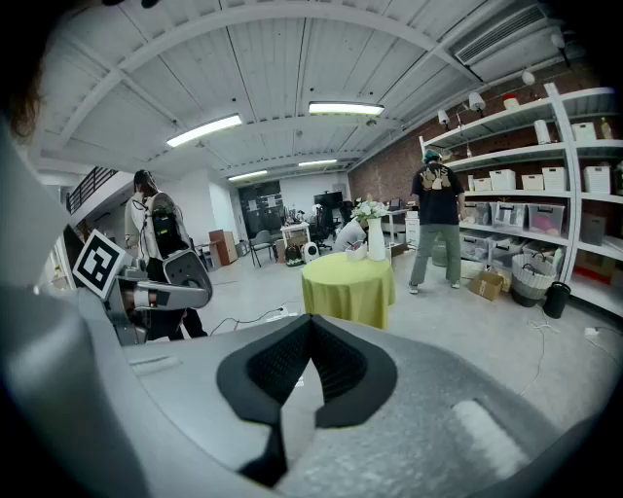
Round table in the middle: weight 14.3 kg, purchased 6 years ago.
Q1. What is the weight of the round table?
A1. The round table weighs 14.3 kg.

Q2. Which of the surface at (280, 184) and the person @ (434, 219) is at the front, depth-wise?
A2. The person @ (434, 219).

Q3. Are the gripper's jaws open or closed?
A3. Closed or nearly closed, tips together

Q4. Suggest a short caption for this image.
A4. Gripper's view of a busy workshop room

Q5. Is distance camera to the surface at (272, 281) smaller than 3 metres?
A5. Yep

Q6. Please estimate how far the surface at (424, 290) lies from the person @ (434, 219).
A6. Straight line: 0.78 metres.

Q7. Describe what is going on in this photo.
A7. A wide fisheye view shows a large indoor room with a white beamed ceiling, strip lights and a pale floor. A round table with a yellow-green cloth and a vase of flowers stands in the middle, with white shelves full of bins and boxes to the right. One person faces the shelves, and another on the left wears gear on their back next to a device with a black-and-white square marker.

